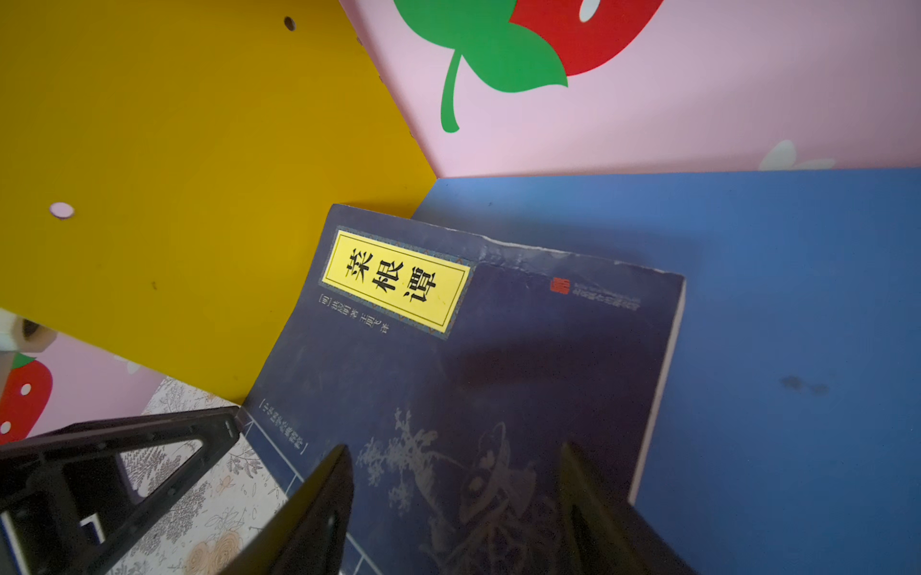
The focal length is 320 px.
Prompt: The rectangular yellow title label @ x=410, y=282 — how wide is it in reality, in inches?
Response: 1.1in

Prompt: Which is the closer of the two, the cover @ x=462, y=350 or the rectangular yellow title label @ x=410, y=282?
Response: The cover

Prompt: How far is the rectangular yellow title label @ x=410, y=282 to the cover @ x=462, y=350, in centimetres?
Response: 4.2cm

